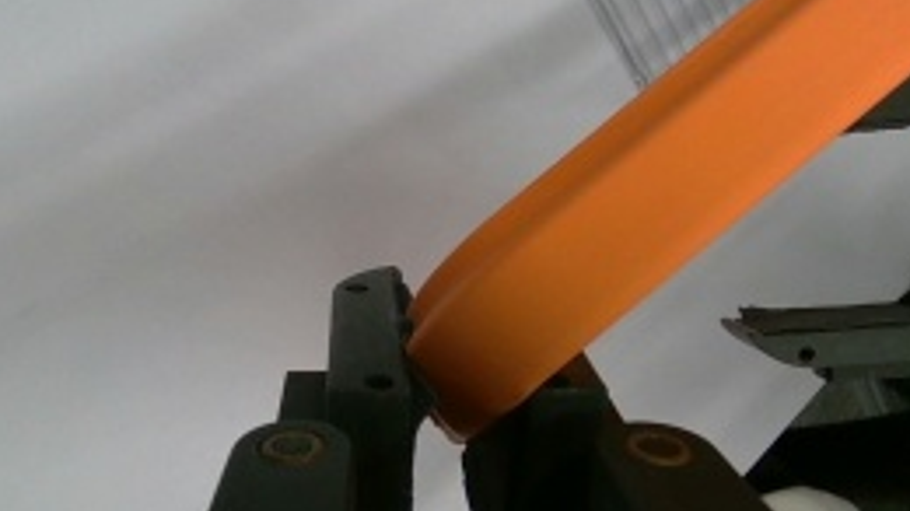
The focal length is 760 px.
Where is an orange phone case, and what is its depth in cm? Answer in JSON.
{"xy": [775, 85], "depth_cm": 7.7}
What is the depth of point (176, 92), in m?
0.213
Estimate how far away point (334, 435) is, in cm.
7.9
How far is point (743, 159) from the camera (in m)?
0.079
